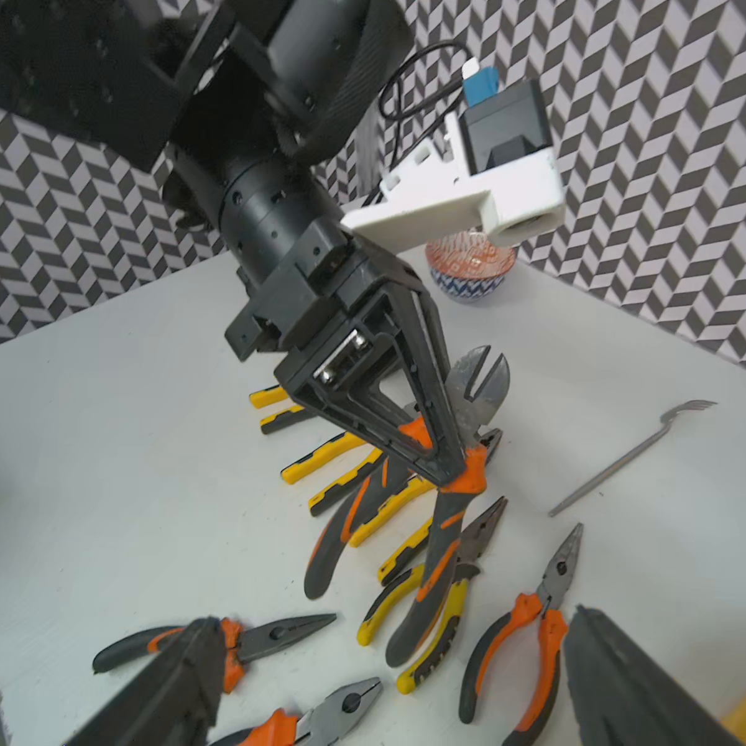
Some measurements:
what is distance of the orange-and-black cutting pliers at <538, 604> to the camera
Approximately 30.0 cm.

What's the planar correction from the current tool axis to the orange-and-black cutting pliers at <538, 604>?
11.9 cm right; 17.4 cm down.

